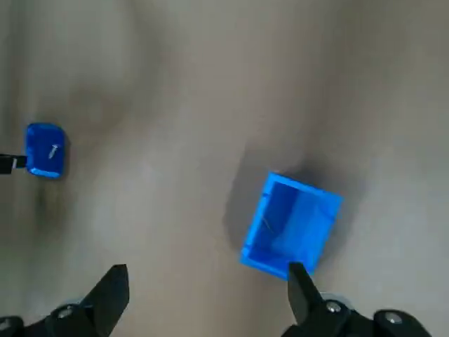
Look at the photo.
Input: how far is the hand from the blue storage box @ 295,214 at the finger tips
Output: 35.7 centimeters.
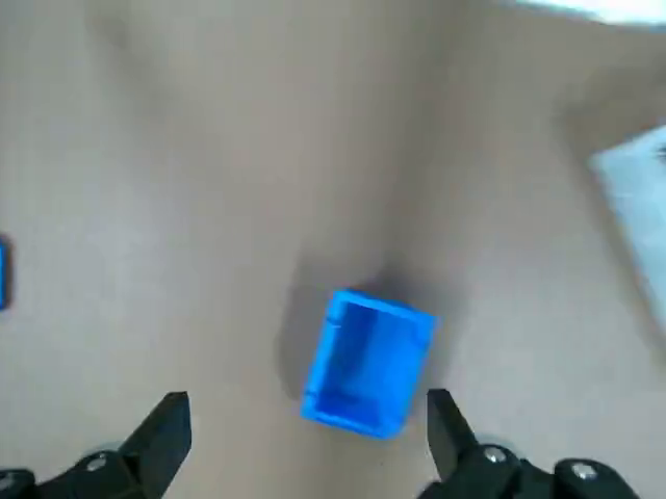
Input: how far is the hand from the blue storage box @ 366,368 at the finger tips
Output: 38.7 centimeters.
